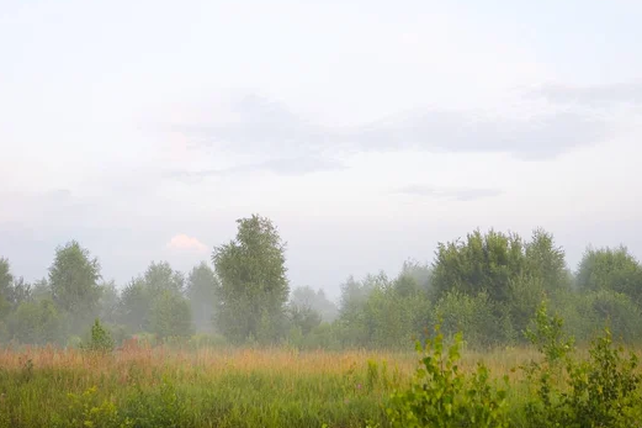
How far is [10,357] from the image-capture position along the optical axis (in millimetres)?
15572

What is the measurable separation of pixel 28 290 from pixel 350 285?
48871mm

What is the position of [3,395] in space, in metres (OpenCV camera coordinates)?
(-7.34, 4.19, 11.11)

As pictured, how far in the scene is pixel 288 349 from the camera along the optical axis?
21318 mm

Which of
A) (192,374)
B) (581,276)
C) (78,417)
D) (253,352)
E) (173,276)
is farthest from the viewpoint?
(173,276)

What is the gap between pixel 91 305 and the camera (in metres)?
41.6

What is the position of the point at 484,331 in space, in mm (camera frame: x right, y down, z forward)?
(7799, 5583, 22198)

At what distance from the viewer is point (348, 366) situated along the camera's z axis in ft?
42.5

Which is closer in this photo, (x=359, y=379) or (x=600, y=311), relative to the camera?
(x=359, y=379)

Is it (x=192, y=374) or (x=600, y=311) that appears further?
(x=600, y=311)

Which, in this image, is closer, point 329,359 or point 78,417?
point 78,417

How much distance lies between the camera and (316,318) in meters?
31.8

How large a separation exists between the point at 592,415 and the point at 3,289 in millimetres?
43861

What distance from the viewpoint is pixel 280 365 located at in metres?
13.6

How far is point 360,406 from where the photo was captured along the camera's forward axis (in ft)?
28.6

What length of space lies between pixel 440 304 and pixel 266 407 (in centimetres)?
1636

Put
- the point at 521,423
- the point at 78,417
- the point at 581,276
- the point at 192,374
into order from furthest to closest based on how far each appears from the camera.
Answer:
the point at 581,276
the point at 192,374
the point at 78,417
the point at 521,423

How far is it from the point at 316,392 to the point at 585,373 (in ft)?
19.2

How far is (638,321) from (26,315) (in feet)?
131

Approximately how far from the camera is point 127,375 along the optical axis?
12.3 meters

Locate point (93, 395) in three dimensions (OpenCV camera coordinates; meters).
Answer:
(-5.06, 4.04, 10.64)

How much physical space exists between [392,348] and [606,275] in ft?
57.5

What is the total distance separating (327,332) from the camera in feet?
94.3
